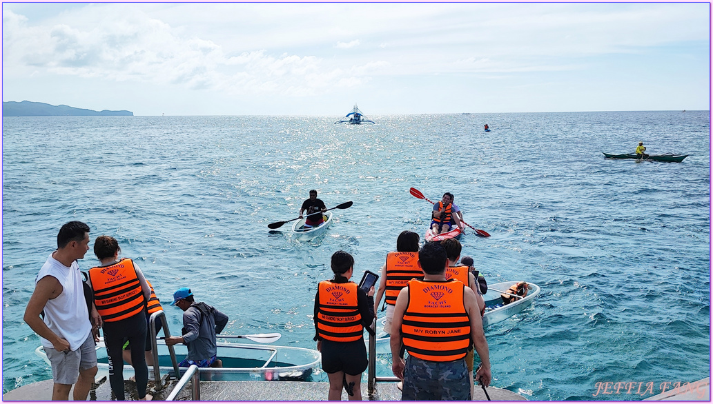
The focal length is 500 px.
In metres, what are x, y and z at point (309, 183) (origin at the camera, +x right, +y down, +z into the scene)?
(-3.26, -1.32, 34.44)

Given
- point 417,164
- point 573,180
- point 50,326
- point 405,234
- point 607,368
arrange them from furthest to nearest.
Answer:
point 417,164, point 573,180, point 607,368, point 405,234, point 50,326

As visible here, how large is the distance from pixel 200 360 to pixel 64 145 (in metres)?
75.6

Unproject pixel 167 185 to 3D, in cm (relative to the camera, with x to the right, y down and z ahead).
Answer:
(-1284, -115, 3362)

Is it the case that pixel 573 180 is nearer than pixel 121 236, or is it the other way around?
pixel 121 236

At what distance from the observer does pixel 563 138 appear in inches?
3002

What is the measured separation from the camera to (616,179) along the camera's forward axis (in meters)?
32.3

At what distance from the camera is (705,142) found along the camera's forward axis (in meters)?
61.9

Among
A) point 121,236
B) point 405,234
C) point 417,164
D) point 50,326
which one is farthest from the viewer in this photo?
point 417,164

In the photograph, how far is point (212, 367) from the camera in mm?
6418

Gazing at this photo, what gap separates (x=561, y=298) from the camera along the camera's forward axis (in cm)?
1230

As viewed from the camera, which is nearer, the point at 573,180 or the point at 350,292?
the point at 350,292

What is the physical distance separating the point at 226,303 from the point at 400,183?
22.4 m

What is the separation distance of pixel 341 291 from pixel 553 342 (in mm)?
7151

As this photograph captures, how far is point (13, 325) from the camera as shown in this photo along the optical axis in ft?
37.5

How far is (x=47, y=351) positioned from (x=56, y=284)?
0.68 metres

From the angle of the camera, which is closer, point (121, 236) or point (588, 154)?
point (121, 236)

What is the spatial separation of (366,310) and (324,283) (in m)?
0.47

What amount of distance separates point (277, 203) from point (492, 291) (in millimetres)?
16798

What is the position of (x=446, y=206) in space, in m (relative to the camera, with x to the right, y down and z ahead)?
(2.84, 0.14, 15.69)

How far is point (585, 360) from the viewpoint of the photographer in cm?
943

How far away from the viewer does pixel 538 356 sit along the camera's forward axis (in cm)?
955

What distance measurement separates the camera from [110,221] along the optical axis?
22734mm
